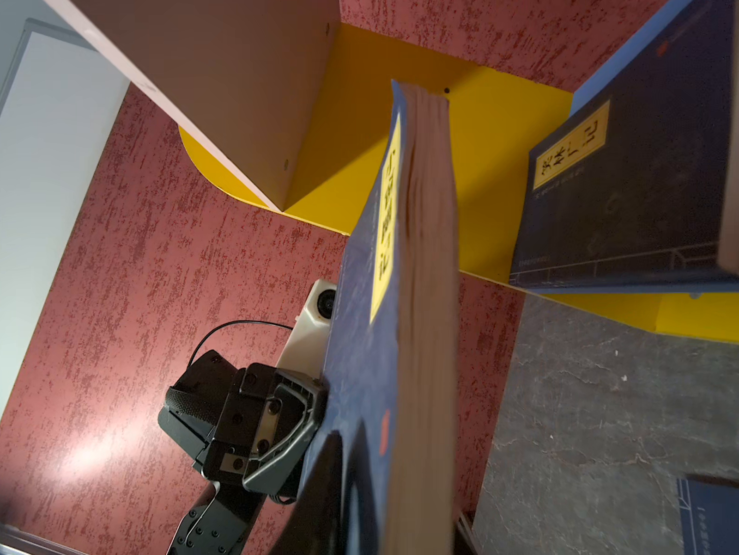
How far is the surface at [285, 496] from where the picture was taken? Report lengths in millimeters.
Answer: That's 185mm.
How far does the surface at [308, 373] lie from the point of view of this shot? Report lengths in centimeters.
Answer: 24.1cm, roughly.
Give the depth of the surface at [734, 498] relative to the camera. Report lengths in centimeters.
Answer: That's 22.3cm.
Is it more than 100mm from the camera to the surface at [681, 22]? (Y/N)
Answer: Y
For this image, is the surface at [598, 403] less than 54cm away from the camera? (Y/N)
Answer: Y
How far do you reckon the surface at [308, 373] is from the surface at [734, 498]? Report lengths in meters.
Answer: About 0.310m apart.
